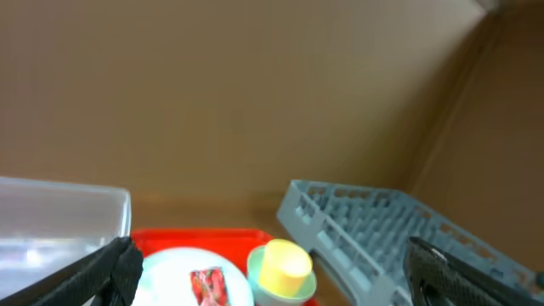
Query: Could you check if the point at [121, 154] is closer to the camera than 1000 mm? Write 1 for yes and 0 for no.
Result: 1
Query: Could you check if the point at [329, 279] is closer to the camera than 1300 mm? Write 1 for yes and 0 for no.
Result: 1
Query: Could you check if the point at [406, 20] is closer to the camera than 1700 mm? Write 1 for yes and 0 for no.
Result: 1
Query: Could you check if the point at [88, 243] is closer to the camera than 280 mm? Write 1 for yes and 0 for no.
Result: 0
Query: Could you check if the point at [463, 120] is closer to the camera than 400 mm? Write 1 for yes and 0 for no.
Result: 0
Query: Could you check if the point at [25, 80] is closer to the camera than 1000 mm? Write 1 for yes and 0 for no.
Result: 1
